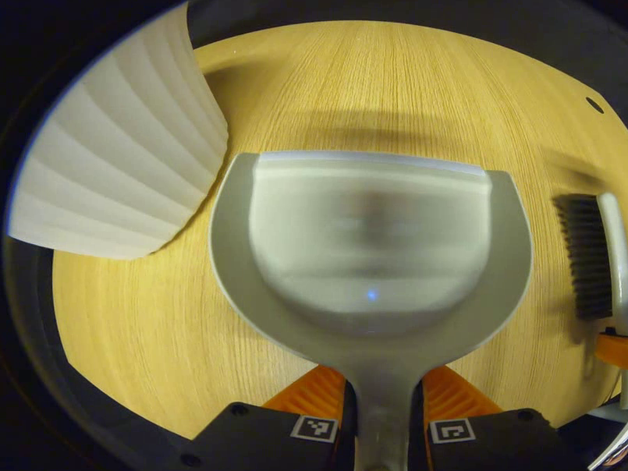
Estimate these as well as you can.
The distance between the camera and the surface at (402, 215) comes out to 15.6 cm.
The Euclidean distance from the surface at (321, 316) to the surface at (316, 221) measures 7.0 cm.
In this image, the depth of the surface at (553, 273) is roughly 14.7 cm.
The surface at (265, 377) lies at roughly 17.0 cm from the camera.
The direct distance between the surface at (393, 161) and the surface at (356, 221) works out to 5.3 cm.
